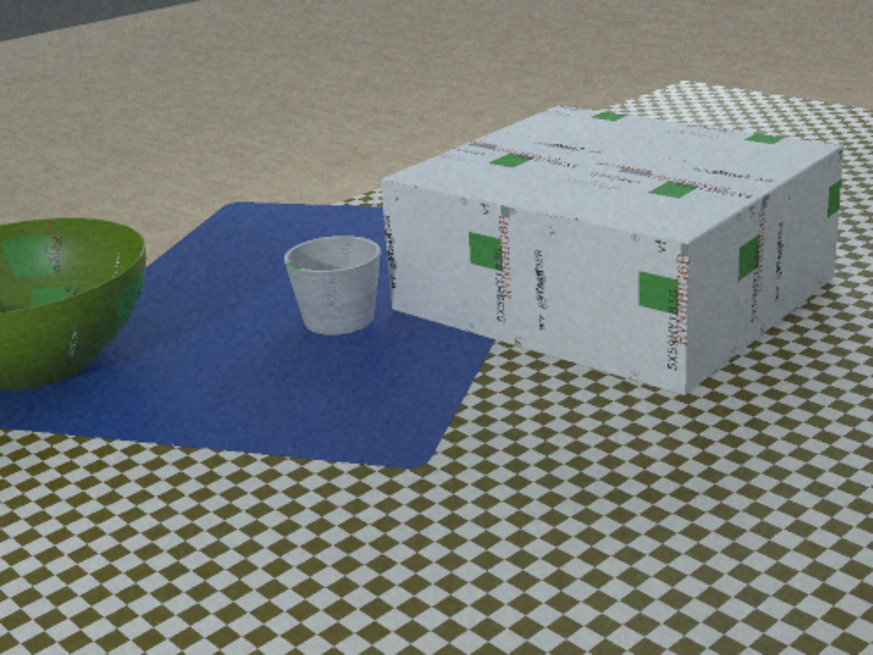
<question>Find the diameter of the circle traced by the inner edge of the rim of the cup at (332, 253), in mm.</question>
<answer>52</answer>
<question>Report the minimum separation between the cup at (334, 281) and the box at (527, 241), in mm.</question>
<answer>5</answer>
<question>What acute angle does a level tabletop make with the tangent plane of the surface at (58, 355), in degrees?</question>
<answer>55</answer>
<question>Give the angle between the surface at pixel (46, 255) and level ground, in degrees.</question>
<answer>67</answer>
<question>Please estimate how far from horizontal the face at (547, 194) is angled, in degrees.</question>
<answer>0</answer>
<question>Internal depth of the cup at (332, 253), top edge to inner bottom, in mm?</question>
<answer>41</answer>
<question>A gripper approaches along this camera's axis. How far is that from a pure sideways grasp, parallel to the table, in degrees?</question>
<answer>25</answer>
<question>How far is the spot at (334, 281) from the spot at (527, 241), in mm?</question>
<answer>118</answer>
